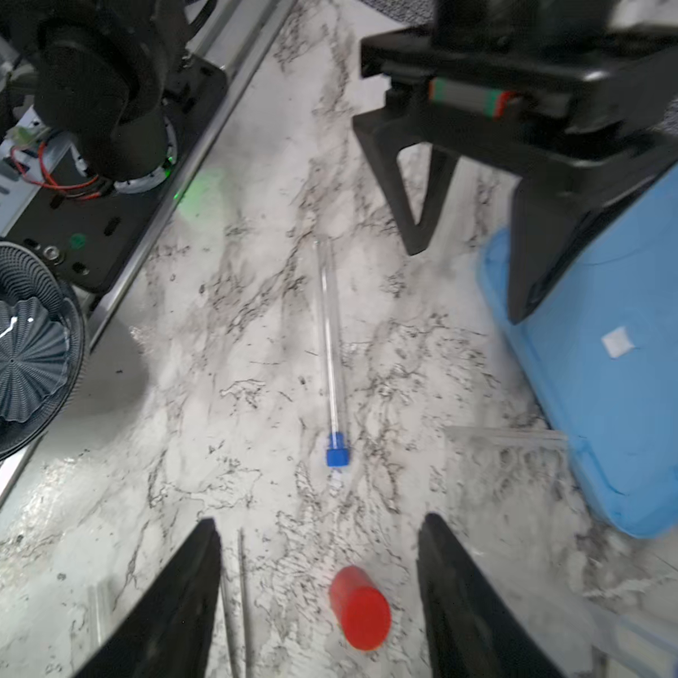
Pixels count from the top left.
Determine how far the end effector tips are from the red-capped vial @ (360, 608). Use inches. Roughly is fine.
Around 6 in
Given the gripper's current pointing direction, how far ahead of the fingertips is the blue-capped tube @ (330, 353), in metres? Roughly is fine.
Around 0.18 m
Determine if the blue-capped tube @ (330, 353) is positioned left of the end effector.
No
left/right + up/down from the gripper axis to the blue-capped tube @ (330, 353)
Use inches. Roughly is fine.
Right 1 in and down 2 in
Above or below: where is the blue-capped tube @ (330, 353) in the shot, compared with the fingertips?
Above
